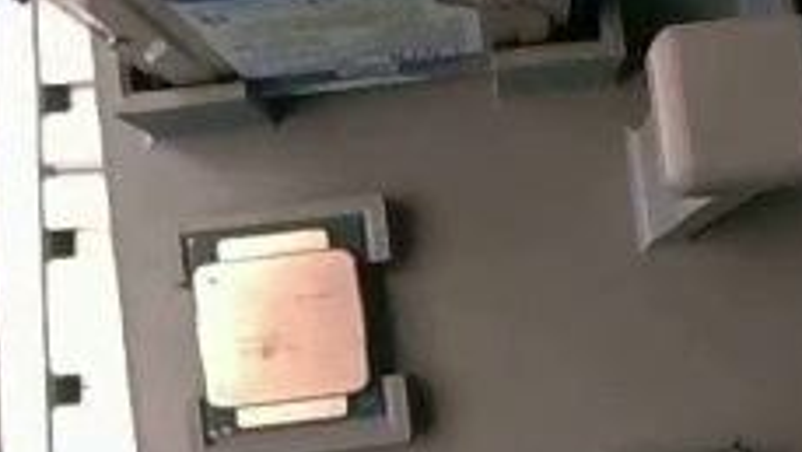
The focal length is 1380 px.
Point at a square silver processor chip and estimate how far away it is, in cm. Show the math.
Location: (278, 299)
Opposite edges: (272, 237), (290, 422)
Span in the image = sqrt((290 - 272)**2 + (422 - 237)**2) = 186 px
True span ~ 4.8 cm
Depth = focal length * true span / span in the image = 1380 * 4.8 / 186 = 35.6 cm
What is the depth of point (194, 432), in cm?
35.8
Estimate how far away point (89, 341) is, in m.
0.377
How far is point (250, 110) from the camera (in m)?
0.349
